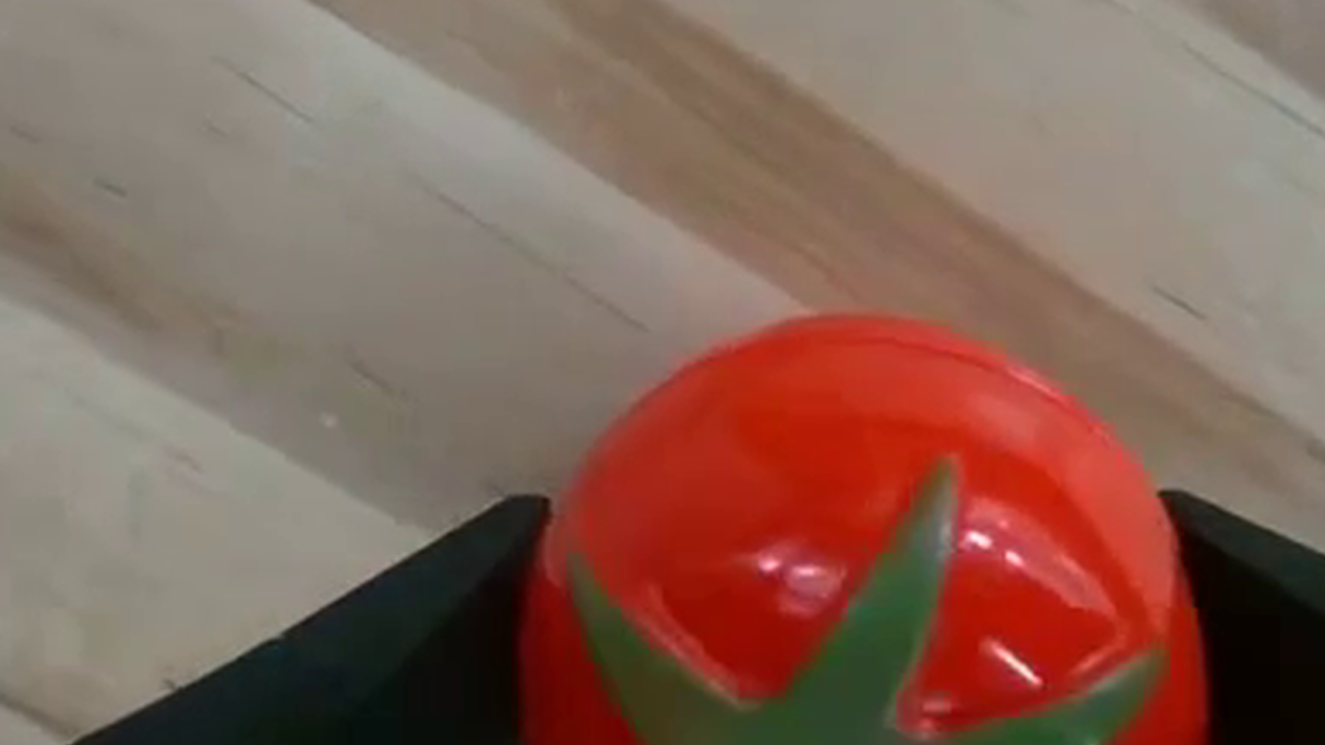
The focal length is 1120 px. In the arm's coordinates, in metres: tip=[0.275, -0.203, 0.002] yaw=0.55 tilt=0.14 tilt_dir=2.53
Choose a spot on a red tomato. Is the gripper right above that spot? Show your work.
Red tomato: at (853, 636)
Where the gripper would land: (860, 540)
Offset right in the picture ≈ -0.002 m
Offset up in the picture ≈ 0.007 m (measured parallel to the ground, though from here the point appears below the landing spot)
Picture right, in the arm's axes = (cos(yaw), sin(yaw)) = (cos(0.55), sin(0.55)) = (0.853, 0.523)
Picture up, in the arm's axes = (-sin(yaw), cos(yaw)) = (-0.523, 0.853)
Move = offset right × picture right + offset up × picture up = -0.002 × (0.853, 0.523) + 0.007 × (-0.523, 0.853) = (-0.005, 0.005) m
New position = tip + move = (0.275, -0.203) + (-0.005, 0.005) = (0.270, -0.198) m
Distance to move = √((-0.005)² + 0.005²) = 0.007 m
Lined up (within 0.02 m)? 0.007 < 0.02, so yes
